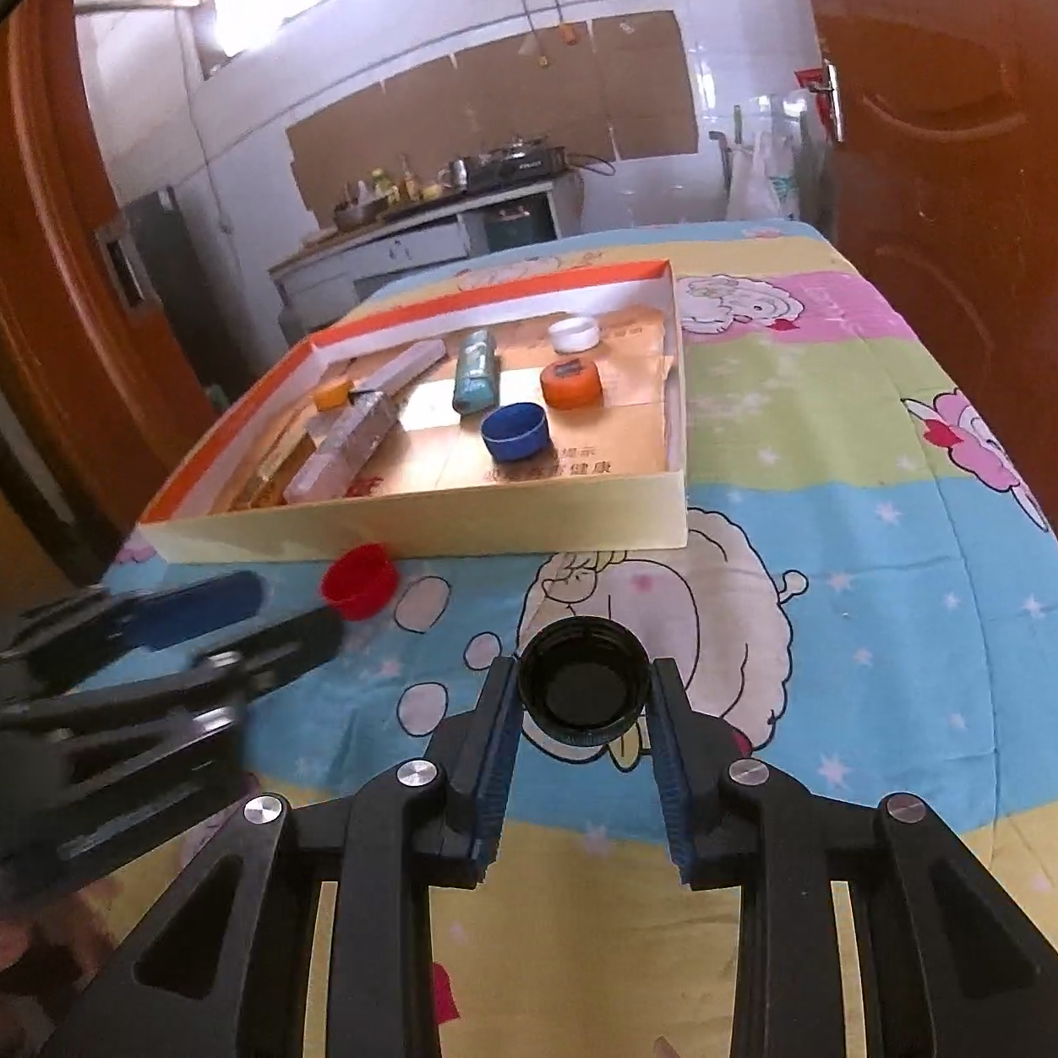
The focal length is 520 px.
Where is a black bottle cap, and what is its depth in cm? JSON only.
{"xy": [586, 670], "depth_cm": 11.7}
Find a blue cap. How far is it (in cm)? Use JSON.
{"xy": [515, 430], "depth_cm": 23.3}
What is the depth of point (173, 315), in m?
1.847
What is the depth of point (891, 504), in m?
0.171
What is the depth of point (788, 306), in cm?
30.6
